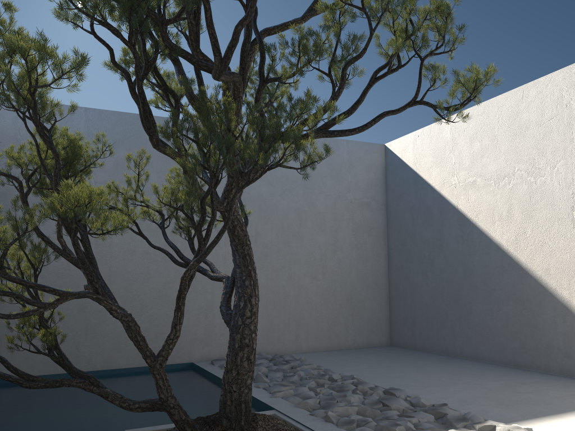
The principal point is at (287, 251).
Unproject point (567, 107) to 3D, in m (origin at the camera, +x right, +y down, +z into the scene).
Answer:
(2.49, -1.28, 4.41)

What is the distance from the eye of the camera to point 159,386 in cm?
249

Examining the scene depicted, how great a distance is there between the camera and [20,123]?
16.3 ft

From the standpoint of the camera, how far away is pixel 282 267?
20.0 ft

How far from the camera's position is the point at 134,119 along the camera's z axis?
214 inches

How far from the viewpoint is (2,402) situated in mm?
4004

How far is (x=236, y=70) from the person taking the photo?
349 centimetres

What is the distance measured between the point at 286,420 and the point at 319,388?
2.75ft

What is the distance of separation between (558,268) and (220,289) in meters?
3.47

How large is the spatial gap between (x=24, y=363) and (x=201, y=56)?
3.86m

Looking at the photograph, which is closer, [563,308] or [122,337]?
[563,308]

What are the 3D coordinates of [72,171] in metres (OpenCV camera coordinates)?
(-1.23, -0.46, 2.85)

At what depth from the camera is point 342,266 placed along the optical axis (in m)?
6.45

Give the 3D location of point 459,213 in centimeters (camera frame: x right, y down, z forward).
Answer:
(193, -43, 558)

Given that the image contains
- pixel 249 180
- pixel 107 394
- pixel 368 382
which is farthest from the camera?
pixel 368 382

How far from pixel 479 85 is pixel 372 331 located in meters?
4.68

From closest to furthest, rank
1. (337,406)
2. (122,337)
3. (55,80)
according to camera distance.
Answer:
(55,80) < (337,406) < (122,337)

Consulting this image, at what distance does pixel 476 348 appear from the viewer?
17.5 ft

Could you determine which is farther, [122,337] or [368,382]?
[122,337]

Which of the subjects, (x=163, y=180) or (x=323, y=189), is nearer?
(x=163, y=180)

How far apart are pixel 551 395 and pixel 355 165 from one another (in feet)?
12.6

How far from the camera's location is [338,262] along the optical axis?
253 inches

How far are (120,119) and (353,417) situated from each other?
4010mm
